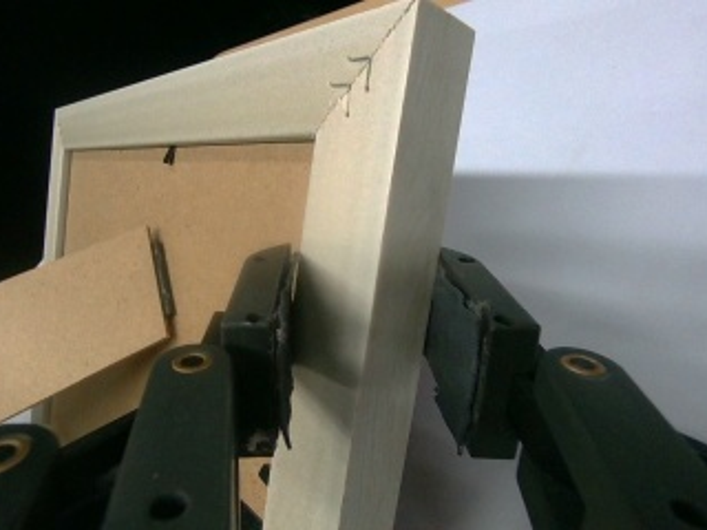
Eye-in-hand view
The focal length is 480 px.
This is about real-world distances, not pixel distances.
<question>Quick check: how far is pixel (339, 400) from pixel (270, 237)? Answer in a sentence.</question>
<answer>That's roughly 2.2 inches.</answer>
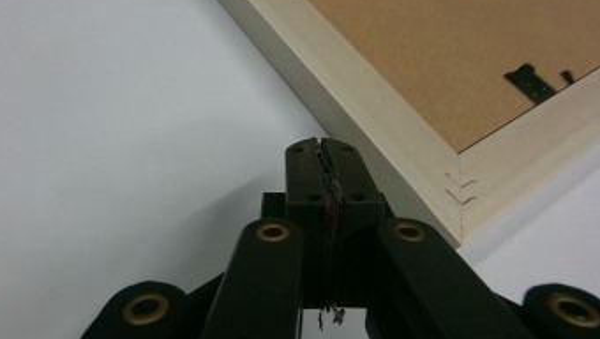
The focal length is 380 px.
<question>Quick check: how far is pixel (277, 306) from pixel (459, 75)? Answer in a sentence.</question>
<answer>That's roughly 6.4 inches.</answer>
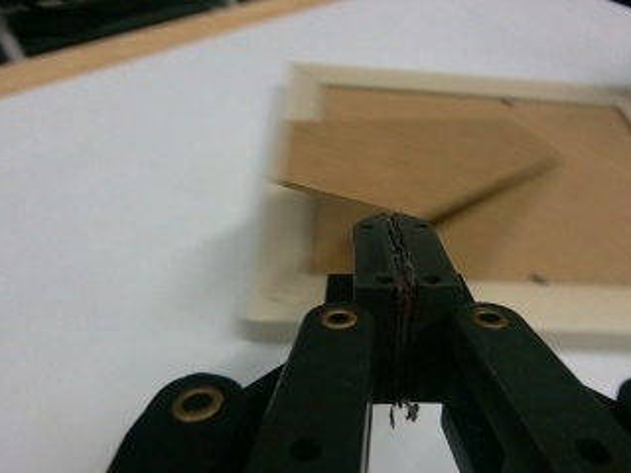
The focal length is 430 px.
<question>Quick check: how far is pixel (253, 345) from pixel (36, 312)? Answer in a sentence.</question>
<answer>That's roughly 3.8 inches.</answer>
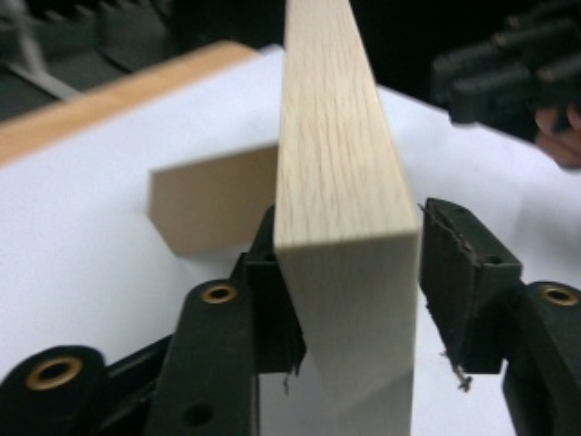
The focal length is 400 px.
<question>Quick check: how far is pixel (333, 260) from pixel (60, 188)? Answer in a sentence.</question>
<answer>That's roughly 13.1 inches.</answer>
